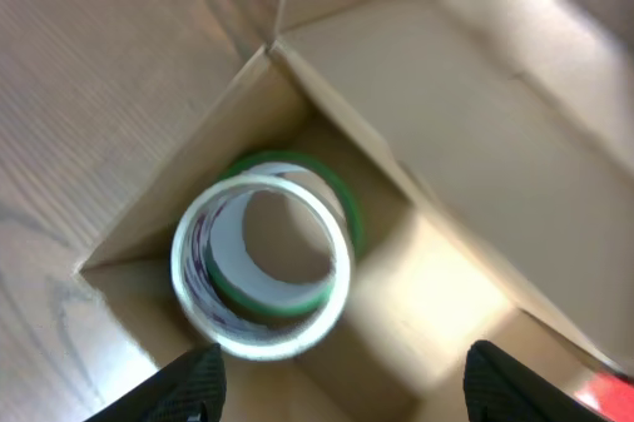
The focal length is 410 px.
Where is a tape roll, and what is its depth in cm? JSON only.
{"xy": [256, 342], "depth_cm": 20.2}
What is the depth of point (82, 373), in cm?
30.0
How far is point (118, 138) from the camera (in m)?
0.290
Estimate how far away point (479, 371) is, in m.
0.087
